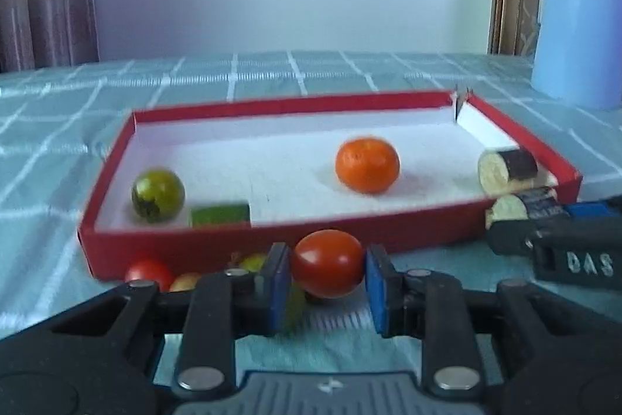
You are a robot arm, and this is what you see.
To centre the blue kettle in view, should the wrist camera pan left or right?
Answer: right
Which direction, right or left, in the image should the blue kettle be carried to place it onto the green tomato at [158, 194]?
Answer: left
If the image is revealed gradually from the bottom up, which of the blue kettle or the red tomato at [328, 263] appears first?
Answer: the red tomato
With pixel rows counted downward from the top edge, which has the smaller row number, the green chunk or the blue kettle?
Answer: the blue kettle
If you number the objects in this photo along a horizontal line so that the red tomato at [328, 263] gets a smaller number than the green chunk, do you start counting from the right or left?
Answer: right
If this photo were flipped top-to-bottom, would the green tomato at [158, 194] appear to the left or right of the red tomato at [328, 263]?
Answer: left
